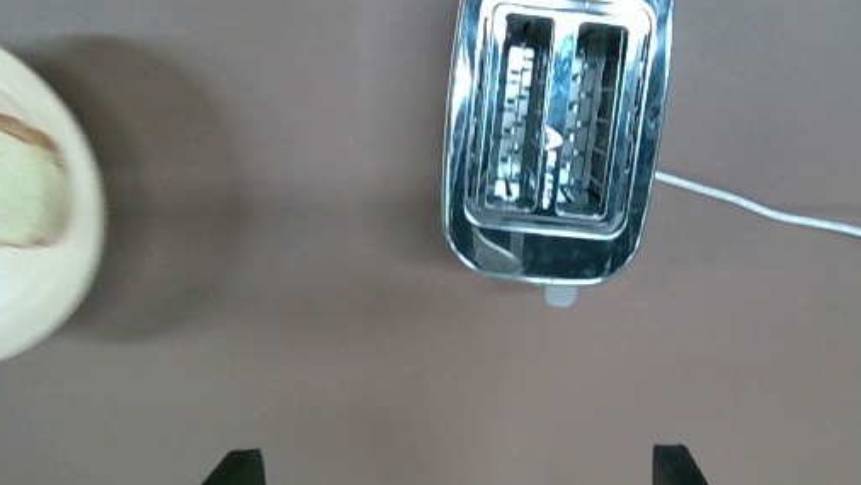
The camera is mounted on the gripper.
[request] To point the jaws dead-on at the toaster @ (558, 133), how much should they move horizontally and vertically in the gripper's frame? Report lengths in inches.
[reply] 2.1 in right and 3.3 in up
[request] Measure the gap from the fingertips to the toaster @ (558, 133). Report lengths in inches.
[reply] 13.3 in
